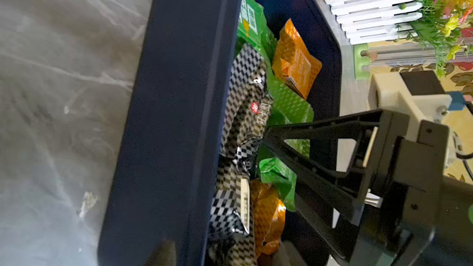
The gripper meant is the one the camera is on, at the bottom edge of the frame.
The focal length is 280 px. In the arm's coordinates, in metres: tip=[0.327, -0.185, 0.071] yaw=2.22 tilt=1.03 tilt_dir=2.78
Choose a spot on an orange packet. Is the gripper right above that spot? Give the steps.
Orange packet: pixel (297, 67)
Spot straight below the gripper: (187, 244)
Gap right in the picture ≈ 0.151 m
Gap up in the picture ≈ 0.076 m
Picture right, in the arm's axes = (cos(yaw), sin(yaw)) = (cos(2.22), sin(2.22)) = (-0.605, 0.797)
Picture up, in the arm's axes = (-sin(yaw), cos(yaw)) = (-0.797, -0.605)
Move = gap right · picture right + gap up · picture up = 0.151 · (-0.605, 0.797) + 0.076 · (-0.797, -0.605) = (-0.152, 0.074) m
Target = tip + move = (0.327, -0.185) + (-0.152, 0.074) = (0.175, -0.111) m
Length of the move = √((-0.152)² + 0.074²) = 0.169 m
Lined up (within 0.02 m)? 0.169 ≥ 0.02, so no
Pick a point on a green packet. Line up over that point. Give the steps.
Green packet: pixel (255, 32)
Spot straight below the gripper: (187, 244)
Gap right in the picture ≈ 0.098 m
Gap up in the picture ≈ 0.095 m
Picture right, in the arm's axes = (cos(yaw), sin(yaw)) = (cos(2.22), sin(2.22)) = (-0.605, 0.797)
Picture up, in the arm's axes = (-sin(yaw), cos(yaw)) = (-0.797, -0.605)
Move = gap right · picture right + gap up · picture up = 0.098 · (-0.605, 0.797) + 0.095 · (-0.797, -0.605) = (-0.135, 0.021) m
Target = tip + move = (0.327, -0.185) + (-0.135, 0.021) = (0.192, -0.164) m
Length of the move = √((-0.135)² + 0.021²) = 0.137 m
Lined up to begin with (within 0.02 m)? 0.137 ≥ 0.02, so no
